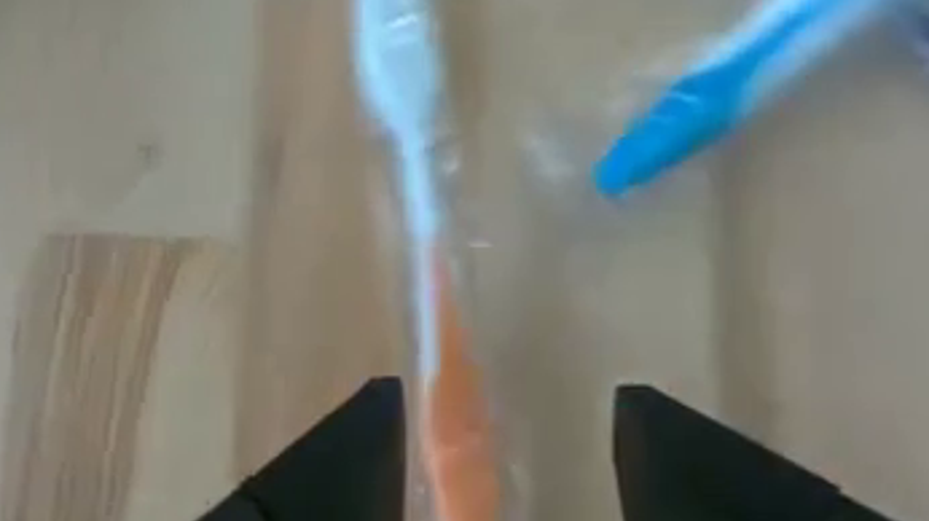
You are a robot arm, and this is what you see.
In the direction the gripper is pointing, how far off is the toothbrush located at (828, 1)?
Answer: Approximately 2.3 inches.
hand lined up w/ the toothbrush located at (828, 1) to within 2 inches? Yes or no?
Answer: No.
